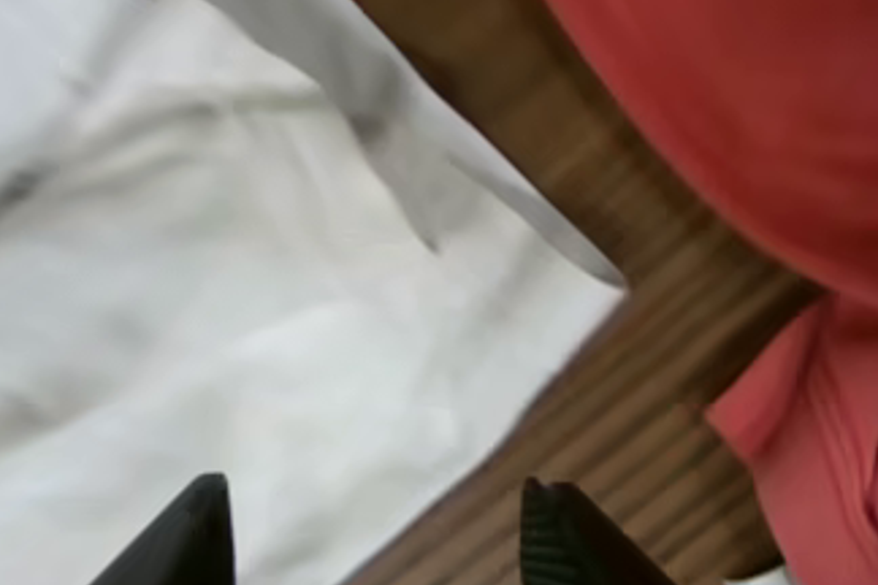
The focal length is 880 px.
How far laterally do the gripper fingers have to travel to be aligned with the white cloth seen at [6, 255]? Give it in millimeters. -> From here, 95 mm to the left.
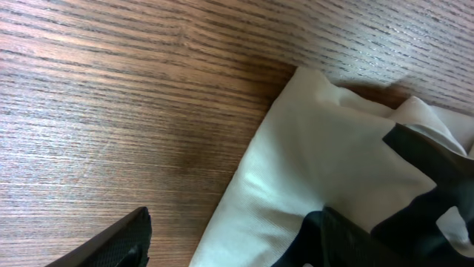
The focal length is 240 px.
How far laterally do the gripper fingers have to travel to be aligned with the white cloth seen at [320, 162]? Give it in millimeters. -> From here, 38 mm to the right.
